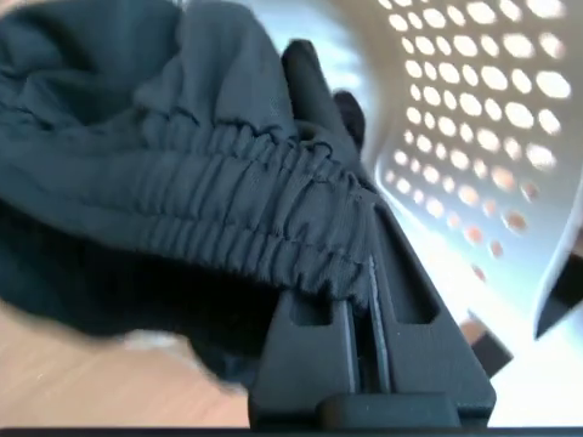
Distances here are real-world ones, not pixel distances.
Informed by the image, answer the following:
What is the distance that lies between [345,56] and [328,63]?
0.081ft

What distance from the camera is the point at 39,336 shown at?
54.0 centimetres

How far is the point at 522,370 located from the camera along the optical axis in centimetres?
81.5

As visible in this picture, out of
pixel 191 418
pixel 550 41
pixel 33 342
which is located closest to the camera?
pixel 550 41

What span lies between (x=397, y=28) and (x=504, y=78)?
152 mm

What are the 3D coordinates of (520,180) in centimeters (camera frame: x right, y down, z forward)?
(23.6, -4.0, 39.2)

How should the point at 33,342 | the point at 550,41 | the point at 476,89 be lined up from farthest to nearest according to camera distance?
1. the point at 33,342
2. the point at 476,89
3. the point at 550,41

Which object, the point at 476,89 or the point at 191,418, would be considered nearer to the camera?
the point at 476,89

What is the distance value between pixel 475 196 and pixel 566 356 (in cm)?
58.9

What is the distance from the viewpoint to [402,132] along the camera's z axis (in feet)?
1.731

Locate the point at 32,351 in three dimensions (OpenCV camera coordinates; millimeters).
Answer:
(-344, 177, 544)

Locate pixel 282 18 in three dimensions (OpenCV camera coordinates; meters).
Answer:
(-0.010, -0.236, 0.467)

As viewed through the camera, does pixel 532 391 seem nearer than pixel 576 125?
No

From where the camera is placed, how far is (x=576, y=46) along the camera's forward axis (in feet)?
1.016

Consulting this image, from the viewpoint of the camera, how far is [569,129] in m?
0.343

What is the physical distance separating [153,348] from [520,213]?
0.533 meters

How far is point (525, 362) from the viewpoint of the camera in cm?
81.5

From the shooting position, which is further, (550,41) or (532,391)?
(532,391)

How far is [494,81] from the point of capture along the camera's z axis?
1.287 feet

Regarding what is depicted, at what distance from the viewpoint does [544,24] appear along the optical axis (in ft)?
1.057

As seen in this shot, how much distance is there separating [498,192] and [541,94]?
10.7 centimetres

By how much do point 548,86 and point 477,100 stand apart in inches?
3.15

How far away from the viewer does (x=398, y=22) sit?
18.21 inches
